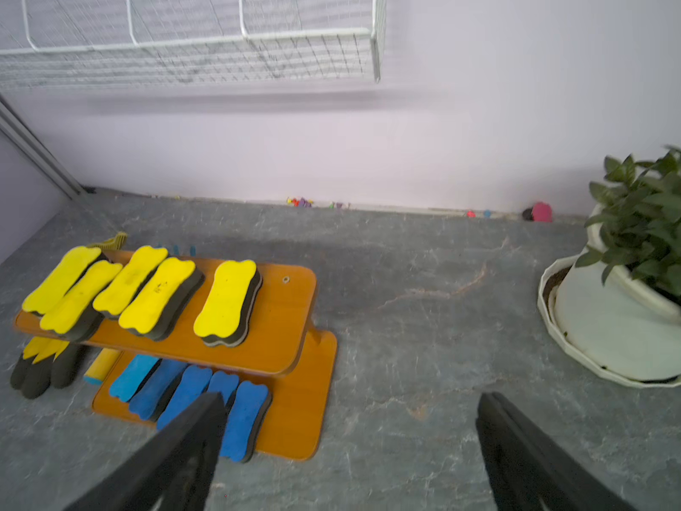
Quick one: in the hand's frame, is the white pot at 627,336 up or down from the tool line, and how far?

10.6 centimetres down

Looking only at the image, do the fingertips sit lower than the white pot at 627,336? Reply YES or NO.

YES

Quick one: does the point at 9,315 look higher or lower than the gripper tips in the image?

higher

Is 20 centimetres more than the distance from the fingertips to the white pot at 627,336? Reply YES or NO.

NO

